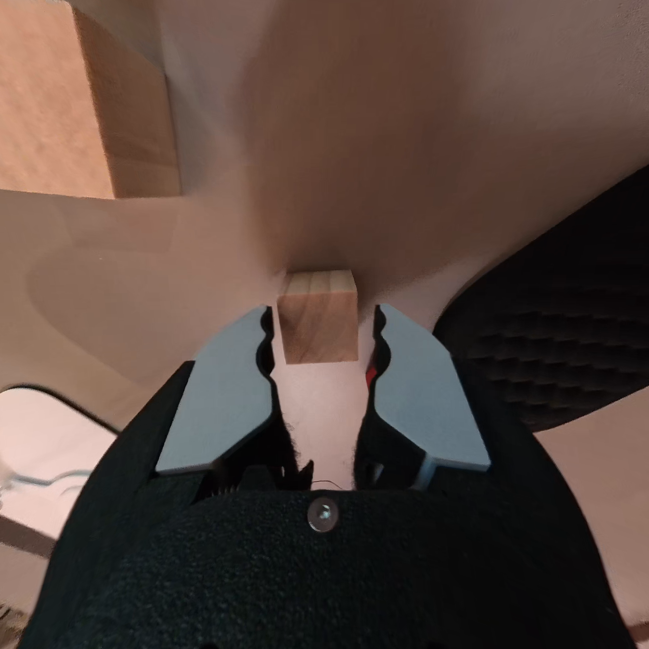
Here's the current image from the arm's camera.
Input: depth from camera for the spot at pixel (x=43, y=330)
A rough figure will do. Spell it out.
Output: Seven inches
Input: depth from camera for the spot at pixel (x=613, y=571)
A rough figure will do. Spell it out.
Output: Twelve inches
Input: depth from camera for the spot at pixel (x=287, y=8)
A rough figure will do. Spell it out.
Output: Four inches
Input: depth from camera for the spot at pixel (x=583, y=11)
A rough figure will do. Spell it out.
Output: Four inches
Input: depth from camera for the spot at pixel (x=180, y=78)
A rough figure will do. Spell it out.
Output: Five inches
